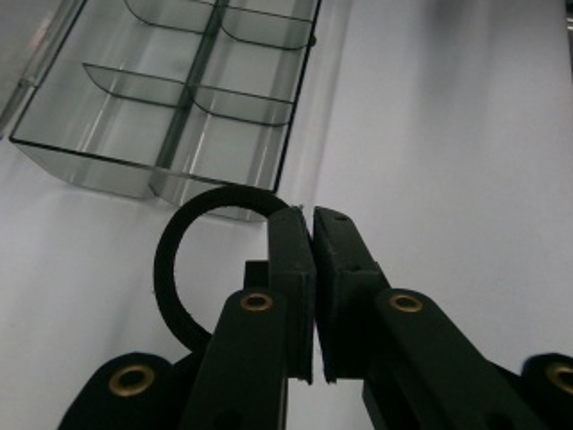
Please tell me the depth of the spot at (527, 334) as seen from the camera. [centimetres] The z-distance from the camera to the spot at (527, 334) is 19.7 cm.
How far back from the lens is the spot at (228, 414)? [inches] Seen from the camera, the spot at (228, 414) lies at a depth of 1.9 in.
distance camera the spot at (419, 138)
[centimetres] From the viewpoint of this photo, the spot at (419, 138) is 23.2 cm away.
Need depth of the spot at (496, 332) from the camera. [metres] From where the picture was taken, the spot at (496, 332) is about 0.196 m away.
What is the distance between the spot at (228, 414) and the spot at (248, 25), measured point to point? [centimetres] The distance from the spot at (228, 414) to the spot at (248, 25) is 23.8 cm.
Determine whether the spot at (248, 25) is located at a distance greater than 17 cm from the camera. Yes
